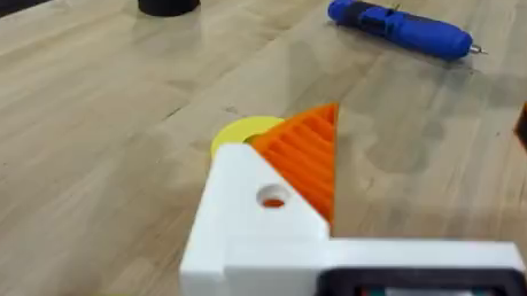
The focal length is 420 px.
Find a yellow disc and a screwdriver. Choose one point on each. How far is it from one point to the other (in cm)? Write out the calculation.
Yellow disc: at (252, 125), depth ≈ 39.4 cm
Screwdriver: at (425, 36), depth ≈ 54.7 cm
Gap across the image ≈ 22.6 cm
Depth gap = 54.7 - 39.4 = 15.3 cm
Total distance = √(gap across the image² + depth gap²) = √(22.6² + 15.3²) = 27.3 cm
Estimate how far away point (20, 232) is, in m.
0.30
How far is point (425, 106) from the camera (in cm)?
47.5
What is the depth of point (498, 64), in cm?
56.8
